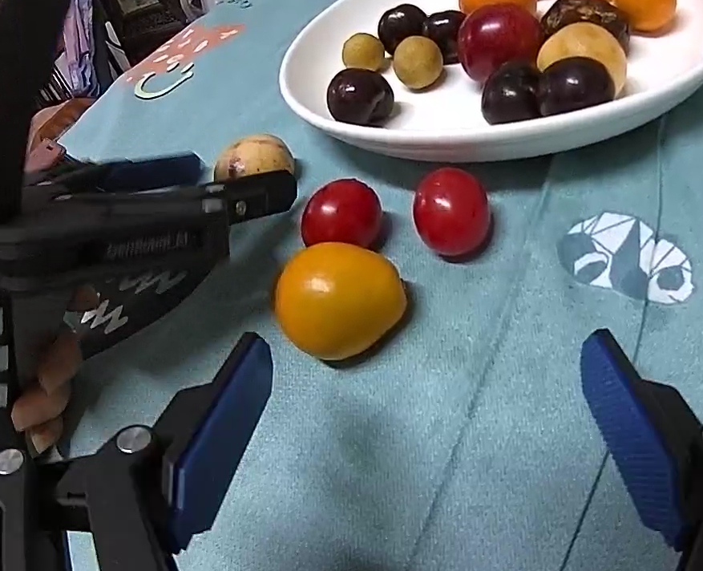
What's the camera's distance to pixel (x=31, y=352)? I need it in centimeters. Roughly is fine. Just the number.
16
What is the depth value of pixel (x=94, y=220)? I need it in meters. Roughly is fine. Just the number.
0.14
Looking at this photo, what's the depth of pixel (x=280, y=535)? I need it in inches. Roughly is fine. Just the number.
5
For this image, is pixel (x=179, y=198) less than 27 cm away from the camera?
Yes.
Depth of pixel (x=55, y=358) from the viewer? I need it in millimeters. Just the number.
171
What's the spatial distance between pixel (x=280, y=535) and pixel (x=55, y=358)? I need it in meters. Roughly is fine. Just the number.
0.11
